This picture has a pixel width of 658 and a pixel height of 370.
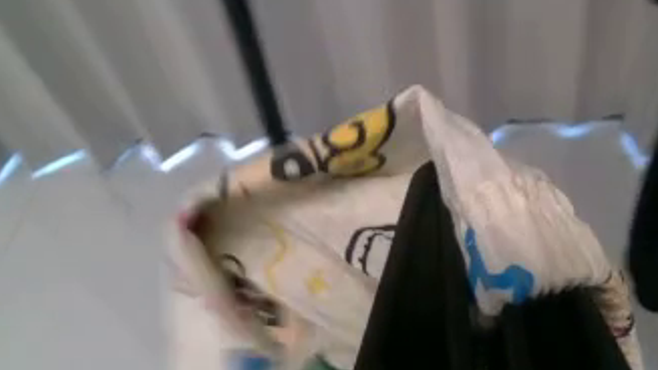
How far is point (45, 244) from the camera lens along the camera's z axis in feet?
5.320

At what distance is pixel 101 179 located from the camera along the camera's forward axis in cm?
173.1

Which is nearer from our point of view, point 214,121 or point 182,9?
point 182,9

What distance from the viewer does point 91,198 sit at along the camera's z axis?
1695 mm

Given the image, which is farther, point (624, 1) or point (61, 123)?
point (61, 123)

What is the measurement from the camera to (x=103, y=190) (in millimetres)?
1709

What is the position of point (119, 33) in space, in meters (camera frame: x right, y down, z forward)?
(-0.456, -0.335, 1.508)

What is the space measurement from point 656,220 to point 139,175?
131.1cm

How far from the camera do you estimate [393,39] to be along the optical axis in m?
1.456

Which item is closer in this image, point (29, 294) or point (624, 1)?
point (624, 1)

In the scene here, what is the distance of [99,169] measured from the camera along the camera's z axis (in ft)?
5.747

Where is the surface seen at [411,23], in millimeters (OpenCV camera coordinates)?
(182, -352, 1415)

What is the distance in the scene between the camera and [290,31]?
1.449m

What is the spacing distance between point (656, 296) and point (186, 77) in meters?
1.187

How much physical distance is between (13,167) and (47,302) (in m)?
0.472

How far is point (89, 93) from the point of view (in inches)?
65.63

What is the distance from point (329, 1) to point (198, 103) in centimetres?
47.3

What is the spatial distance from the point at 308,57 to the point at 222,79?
23.2 cm

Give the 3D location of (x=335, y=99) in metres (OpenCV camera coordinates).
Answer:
(0.020, -0.211, 1.633)

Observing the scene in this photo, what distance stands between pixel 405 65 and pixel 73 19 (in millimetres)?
733

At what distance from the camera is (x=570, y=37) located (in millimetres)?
1397
